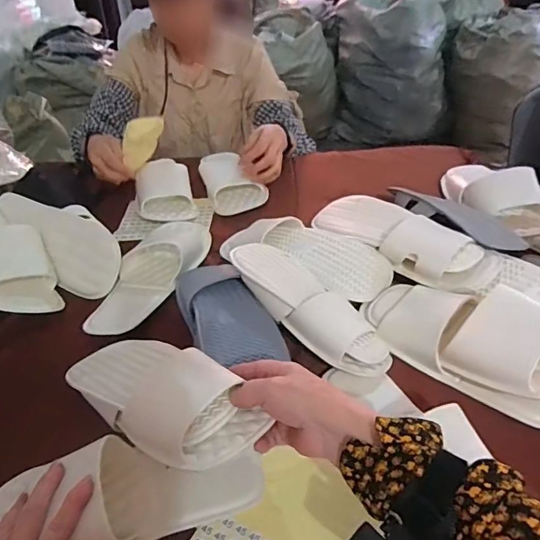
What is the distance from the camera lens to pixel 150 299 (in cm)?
64.5

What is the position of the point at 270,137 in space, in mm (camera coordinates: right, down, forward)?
(-2, -244, 886)

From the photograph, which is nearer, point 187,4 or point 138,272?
point 138,272

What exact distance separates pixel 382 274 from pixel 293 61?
2.347 m

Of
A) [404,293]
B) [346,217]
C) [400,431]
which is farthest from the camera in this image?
[346,217]

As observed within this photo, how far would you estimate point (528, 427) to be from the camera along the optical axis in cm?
48.3

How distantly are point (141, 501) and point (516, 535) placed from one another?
1.031 feet

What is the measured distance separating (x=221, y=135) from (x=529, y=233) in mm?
762

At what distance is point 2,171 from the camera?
796 mm

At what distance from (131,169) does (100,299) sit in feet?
1.033

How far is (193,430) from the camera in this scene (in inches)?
14.76

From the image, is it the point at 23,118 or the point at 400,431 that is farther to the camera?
the point at 23,118

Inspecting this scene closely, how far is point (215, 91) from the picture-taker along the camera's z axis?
1.171m

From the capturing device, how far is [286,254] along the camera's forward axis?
2.132 feet

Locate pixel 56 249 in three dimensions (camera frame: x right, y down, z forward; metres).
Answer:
(-0.319, -0.029, 0.670)

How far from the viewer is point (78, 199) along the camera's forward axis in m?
0.900

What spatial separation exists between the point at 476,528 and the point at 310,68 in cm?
279.8

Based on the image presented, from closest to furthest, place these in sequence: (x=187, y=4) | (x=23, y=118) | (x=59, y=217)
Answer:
(x=59, y=217), (x=187, y=4), (x=23, y=118)

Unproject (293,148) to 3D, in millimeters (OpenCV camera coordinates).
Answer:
(47, -256, 1016)

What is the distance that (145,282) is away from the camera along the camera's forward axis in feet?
2.236

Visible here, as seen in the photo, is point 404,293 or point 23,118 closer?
point 404,293

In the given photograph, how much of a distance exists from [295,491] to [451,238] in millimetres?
395

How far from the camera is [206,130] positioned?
1.187 metres
